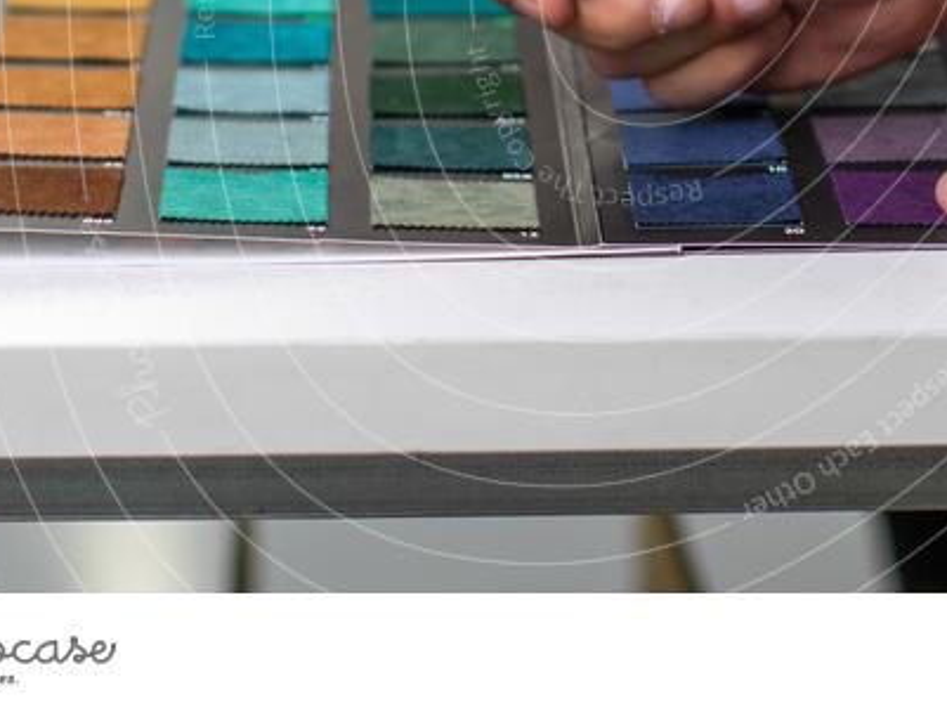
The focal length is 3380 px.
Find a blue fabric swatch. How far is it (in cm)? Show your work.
Location: (712, 199)
Edge pixels: (629, 199), (797, 202)
Span in pixels = sqrt((797 - 629)**2 + (202 - 199)**2) = 168 px
True span ~ 5.8 cm
Depth = focal length * true span / span in pixels = 3380 * 5.8 / 168 = 116.7 cm
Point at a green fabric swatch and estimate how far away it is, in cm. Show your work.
Location: (454, 204)
Edge pixels: (374, 199), (534, 209)
Span in pixels = sqrt((534 - 374)**2 + (209 - 199)**2) = 160 px
True span ~ 5.5 cm
Depth = focal length * true span / span in pixels = 3380 * 5.5 / 160 = 116.2 cm
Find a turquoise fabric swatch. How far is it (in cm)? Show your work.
Location: (244, 197)
Edge pixels: (164, 194), (324, 197)
Span in pixels = sqrt((324 - 164)**2 + (197 - 194)**2) = 160 px
True span ~ 5.5 cm
Depth = focal length * true span / span in pixels = 3380 * 5.5 / 160 = 116.2 cm
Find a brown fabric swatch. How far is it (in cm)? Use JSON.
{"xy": [36, 190], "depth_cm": 114.9}
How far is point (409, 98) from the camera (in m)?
1.240
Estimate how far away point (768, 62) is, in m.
1.233
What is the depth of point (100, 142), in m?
1.194
